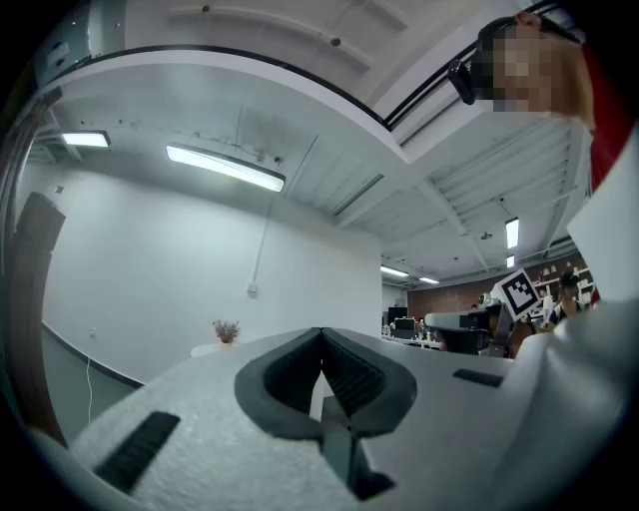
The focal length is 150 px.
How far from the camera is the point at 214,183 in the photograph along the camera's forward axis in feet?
5.120

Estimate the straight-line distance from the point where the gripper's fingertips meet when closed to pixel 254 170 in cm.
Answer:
142.4

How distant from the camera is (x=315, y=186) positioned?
178.9 centimetres

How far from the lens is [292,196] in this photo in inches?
78.64

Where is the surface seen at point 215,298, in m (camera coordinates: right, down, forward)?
(-1.023, 0.441, 1.278)

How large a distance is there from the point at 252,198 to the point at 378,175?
155.8 cm

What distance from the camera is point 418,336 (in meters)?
3.222

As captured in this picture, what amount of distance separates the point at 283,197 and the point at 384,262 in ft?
10.872

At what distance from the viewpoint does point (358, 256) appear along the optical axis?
2.376 meters

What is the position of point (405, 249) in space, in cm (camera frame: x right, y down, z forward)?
(204.2, -12.2, 327.0)

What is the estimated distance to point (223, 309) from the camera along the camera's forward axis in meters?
1.289

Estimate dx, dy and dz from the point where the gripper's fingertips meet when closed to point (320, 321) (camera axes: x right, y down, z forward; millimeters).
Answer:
(13, 779, 1643)

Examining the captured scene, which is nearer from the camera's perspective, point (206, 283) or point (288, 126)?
point (288, 126)

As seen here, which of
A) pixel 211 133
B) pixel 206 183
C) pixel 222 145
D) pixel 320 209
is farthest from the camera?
pixel 320 209

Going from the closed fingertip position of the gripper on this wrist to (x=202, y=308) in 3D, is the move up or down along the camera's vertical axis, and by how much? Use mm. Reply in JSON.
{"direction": "down", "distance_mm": 475}

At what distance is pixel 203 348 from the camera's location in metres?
0.891

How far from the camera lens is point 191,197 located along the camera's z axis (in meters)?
1.385

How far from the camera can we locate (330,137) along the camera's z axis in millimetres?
987

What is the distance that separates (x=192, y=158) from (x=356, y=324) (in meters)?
2.708

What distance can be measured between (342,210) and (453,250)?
3.099 metres

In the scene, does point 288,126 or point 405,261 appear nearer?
point 288,126

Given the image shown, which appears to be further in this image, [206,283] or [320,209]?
[320,209]

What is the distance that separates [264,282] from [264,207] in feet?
3.139

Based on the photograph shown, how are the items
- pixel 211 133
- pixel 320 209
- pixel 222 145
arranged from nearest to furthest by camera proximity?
pixel 211 133 → pixel 222 145 → pixel 320 209

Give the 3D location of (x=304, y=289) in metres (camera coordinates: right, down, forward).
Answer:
(-0.183, 0.430, 1.769)

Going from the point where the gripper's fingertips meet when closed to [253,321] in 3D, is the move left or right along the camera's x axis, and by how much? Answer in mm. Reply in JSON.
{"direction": "left", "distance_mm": 685}

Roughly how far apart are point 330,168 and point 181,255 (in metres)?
1.824
